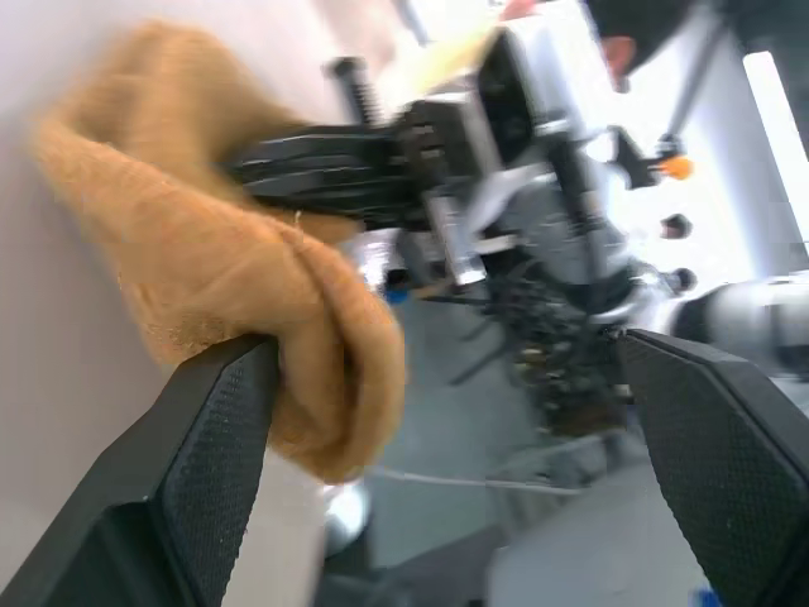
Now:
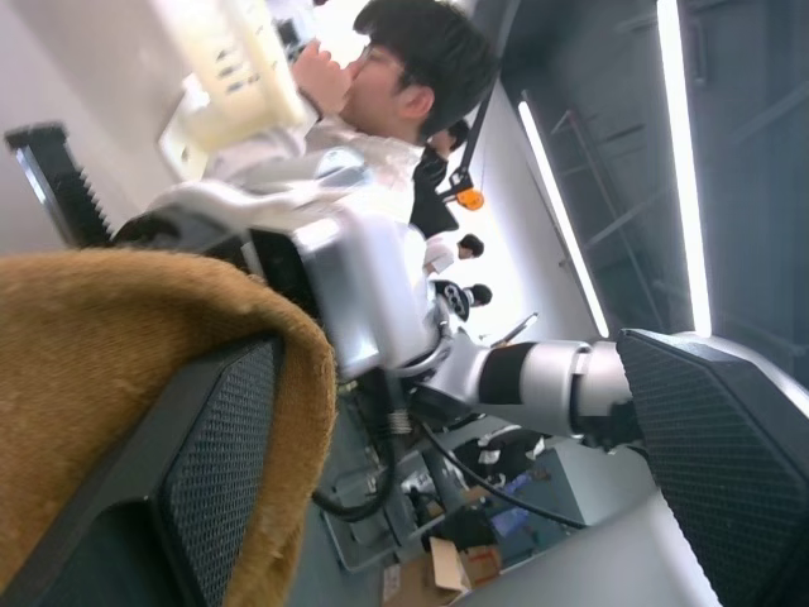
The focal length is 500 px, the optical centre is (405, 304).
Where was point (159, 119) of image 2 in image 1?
[388, 62]
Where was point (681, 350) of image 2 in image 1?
on the gripper
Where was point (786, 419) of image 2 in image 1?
on the gripper
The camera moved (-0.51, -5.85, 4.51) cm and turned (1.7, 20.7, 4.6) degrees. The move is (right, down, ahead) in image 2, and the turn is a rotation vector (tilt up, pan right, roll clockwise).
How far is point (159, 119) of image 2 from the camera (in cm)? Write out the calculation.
Match in image 1: (388, 62)
Lens distortion: small
Without the rotation = (388, 62) rotated by (-1.7, -20.7, -4.6) degrees = (177, 69)
Parallax in y = 69 - 119 = -50 px
Pixels from centre = 69 - 304 = -235 px
Depth = (focal length × move down - pixels from centre × move ahead) / parallax = (500 × (-5.85) - (-235) × 4.51) / (-50) = (-2925 - (-1059.85)) / (-50) = -1865.15 / (-50) = 37.3 cm
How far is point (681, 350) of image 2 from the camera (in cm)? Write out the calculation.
Match in image 1: it moves with the camera, so can't triangulate
Estimated depth ≈ 8.2 cm
